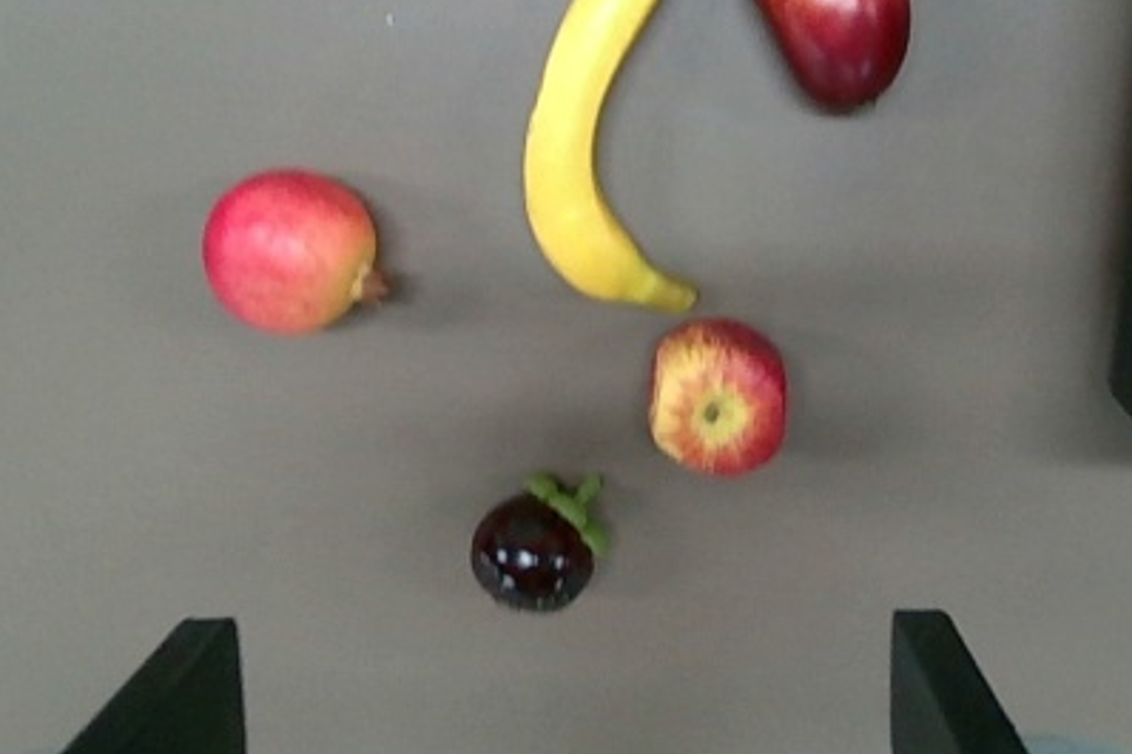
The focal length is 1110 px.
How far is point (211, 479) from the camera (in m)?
0.58
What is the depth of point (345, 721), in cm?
60.8
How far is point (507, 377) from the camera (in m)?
0.57
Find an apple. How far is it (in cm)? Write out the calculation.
Position in the image: (721, 396)
Endpoints: (718, 320), (718, 473)
Size in the image = 473 − 320 = 153 px
True size ≈ 7.1 cm
Distance = focal length × true size / size in the image = 1110 × 7.1 / 153 = 51.5 cm
